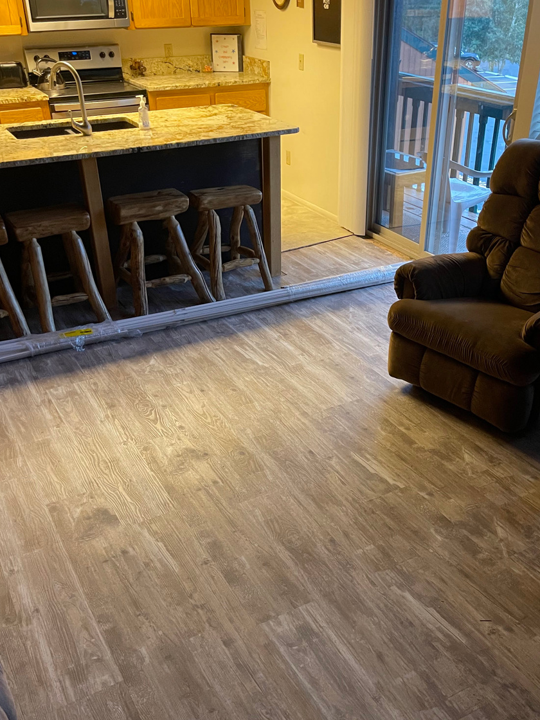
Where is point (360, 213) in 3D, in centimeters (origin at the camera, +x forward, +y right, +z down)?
(553, 69, -110)

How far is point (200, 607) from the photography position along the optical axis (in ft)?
7.56

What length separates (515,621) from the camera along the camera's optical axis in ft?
7.21

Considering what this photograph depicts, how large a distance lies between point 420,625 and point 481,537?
0.50m

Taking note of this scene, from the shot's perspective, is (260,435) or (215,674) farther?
(260,435)

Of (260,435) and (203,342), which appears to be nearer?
(260,435)

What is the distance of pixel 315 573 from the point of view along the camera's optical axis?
2.42 m

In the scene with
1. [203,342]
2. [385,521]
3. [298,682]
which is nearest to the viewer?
[298,682]

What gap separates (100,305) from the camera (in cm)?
421

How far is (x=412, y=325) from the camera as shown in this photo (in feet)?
10.9

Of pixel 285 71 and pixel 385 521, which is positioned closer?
pixel 385 521

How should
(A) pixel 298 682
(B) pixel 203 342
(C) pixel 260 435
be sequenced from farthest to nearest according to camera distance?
(B) pixel 203 342 → (C) pixel 260 435 → (A) pixel 298 682

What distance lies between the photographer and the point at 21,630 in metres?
2.25

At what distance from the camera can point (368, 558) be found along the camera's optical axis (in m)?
2.48

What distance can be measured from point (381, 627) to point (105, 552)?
101 cm

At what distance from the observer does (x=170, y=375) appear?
3723mm

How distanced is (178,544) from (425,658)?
96 centimetres

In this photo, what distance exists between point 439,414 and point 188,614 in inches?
62.5

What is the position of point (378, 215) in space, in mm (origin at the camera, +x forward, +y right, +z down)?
(5565, 832, -1100)

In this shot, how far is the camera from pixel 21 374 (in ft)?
12.4

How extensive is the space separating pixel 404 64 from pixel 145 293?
2.38m

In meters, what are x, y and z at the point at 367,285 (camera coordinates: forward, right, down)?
(4.77, 0.64, -0.49)

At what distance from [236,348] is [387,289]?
126 centimetres
